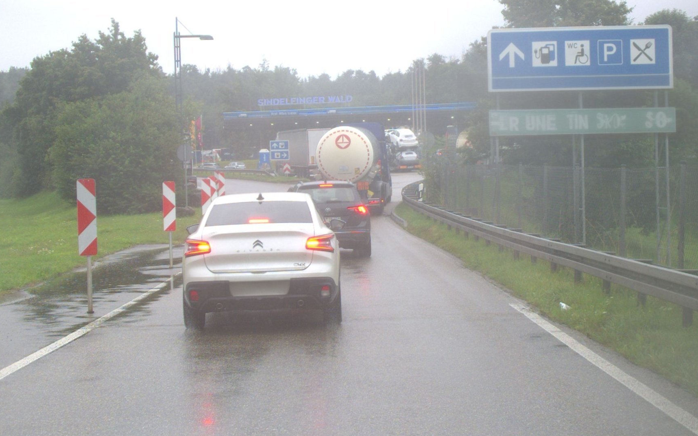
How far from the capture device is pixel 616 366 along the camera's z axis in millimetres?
11906

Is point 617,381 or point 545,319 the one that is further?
point 545,319

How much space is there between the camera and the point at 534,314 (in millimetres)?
16419

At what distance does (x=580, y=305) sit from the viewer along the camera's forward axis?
1738 centimetres

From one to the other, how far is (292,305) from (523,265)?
10304 millimetres

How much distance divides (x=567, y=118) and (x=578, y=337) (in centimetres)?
2041

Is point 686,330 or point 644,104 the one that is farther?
point 644,104

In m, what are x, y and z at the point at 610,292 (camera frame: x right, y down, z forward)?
(3.34, 0.94, 17.83)

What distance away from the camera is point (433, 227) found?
131ft

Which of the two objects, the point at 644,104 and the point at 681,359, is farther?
the point at 644,104

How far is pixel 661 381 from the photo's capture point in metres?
10.7

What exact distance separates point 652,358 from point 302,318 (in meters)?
3.76

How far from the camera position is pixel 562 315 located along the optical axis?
1652 centimetres

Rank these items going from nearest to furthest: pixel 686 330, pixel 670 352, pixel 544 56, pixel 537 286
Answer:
pixel 670 352 < pixel 686 330 < pixel 537 286 < pixel 544 56

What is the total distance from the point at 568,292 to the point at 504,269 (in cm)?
533

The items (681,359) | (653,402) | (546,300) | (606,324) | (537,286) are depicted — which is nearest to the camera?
(653,402)

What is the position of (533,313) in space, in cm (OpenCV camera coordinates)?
(218, 113, 1656)

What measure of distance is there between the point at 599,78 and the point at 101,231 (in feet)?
61.1

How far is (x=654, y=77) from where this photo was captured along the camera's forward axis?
34121 millimetres

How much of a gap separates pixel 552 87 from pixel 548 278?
1353 cm

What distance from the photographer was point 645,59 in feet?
111

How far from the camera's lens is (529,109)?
3397cm

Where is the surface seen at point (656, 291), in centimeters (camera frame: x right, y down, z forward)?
(308, 73, 1399)
